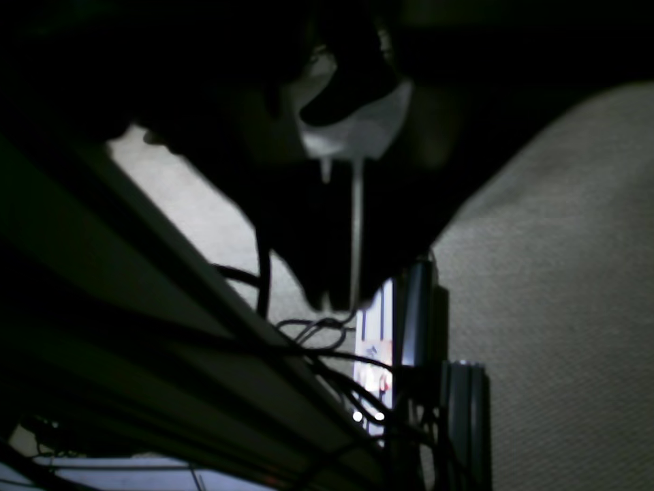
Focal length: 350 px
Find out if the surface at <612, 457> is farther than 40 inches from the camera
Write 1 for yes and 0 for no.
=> 0
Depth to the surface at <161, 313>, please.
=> 12.8 centimetres.
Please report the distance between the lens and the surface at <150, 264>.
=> 12.5 centimetres.
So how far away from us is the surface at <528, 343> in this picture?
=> 53.8 centimetres.
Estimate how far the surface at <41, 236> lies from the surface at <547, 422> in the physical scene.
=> 58.1 centimetres.
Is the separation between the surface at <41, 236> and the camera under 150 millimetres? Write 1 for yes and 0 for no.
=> 1
